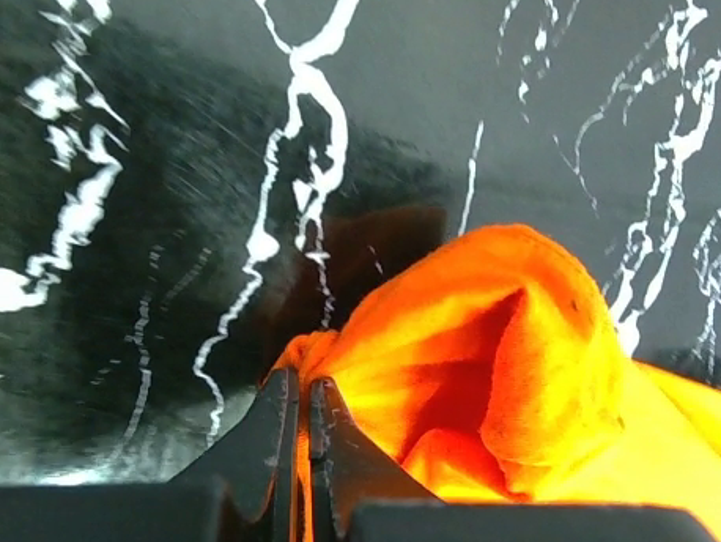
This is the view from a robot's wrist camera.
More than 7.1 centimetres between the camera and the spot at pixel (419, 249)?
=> Yep.
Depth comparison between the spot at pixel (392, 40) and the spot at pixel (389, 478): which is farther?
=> That's the spot at pixel (392, 40).
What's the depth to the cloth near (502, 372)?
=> 14 centimetres or so.
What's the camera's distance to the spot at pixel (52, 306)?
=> 12 centimetres.
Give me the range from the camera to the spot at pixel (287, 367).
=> Approximately 14 centimetres.
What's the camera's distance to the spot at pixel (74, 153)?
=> The spot at pixel (74, 153) sits about 12 centimetres away.
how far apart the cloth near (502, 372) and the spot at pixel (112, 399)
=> ~9 centimetres
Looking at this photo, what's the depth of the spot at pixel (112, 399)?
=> The depth is 13 centimetres.
